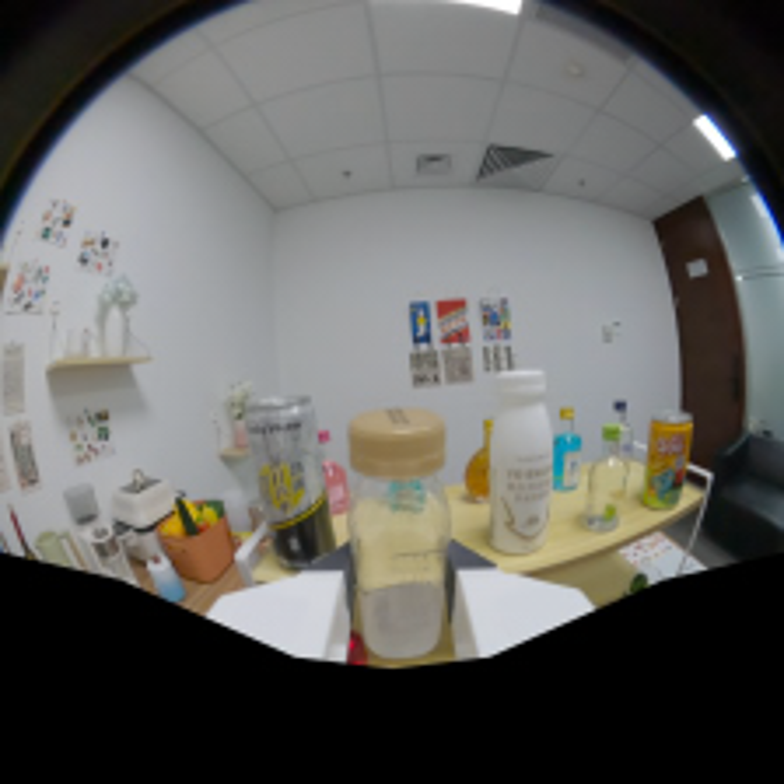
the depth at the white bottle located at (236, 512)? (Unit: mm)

approx. 656 mm

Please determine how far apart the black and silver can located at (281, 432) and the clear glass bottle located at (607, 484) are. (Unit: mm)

approx. 261 mm

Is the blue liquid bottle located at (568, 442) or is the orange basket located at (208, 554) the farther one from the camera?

the orange basket

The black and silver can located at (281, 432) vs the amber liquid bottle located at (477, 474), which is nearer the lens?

the black and silver can

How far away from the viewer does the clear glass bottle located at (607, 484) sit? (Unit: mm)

approx. 201 mm

